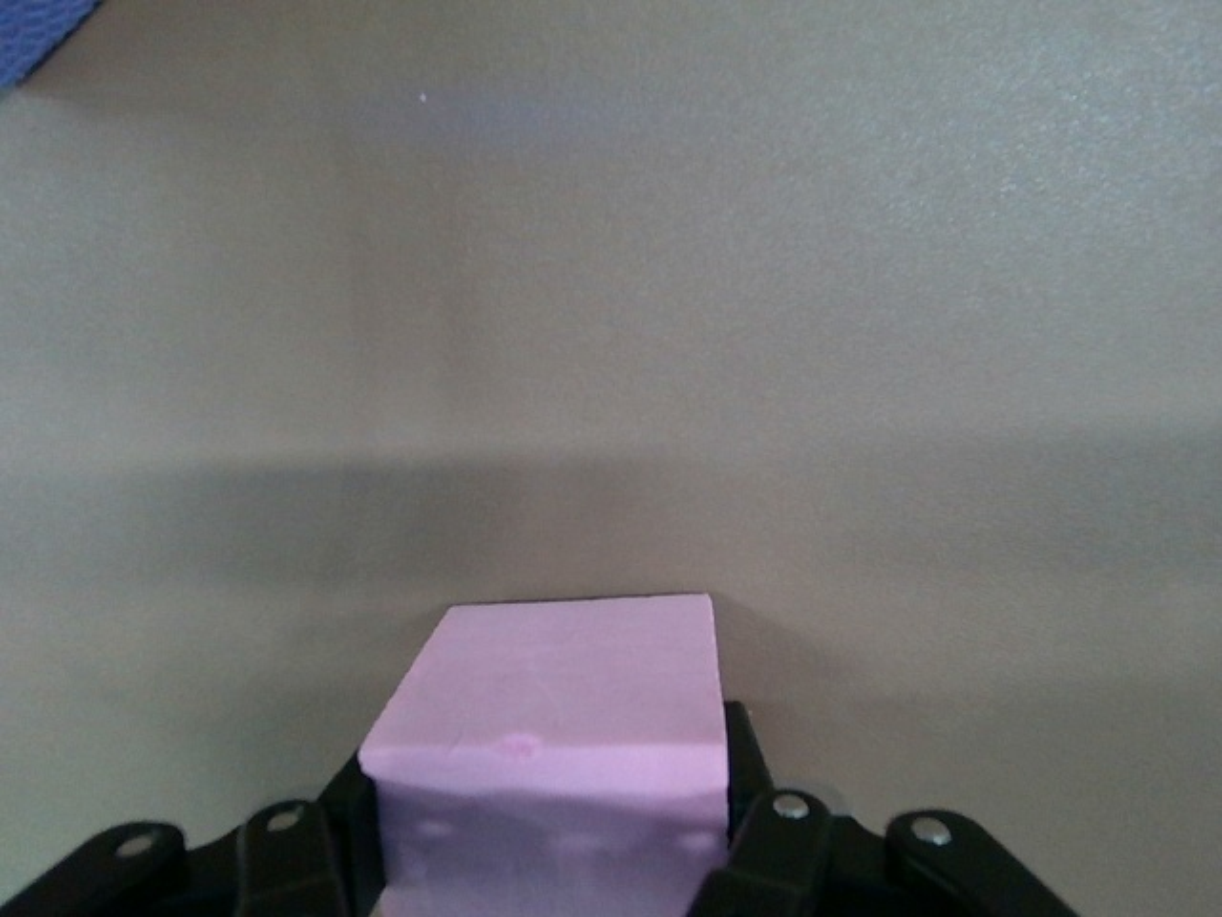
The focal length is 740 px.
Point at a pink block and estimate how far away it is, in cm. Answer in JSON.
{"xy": [545, 753], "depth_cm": 11.2}
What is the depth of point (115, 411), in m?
0.185
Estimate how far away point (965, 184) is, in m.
0.150
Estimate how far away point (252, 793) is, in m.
0.199
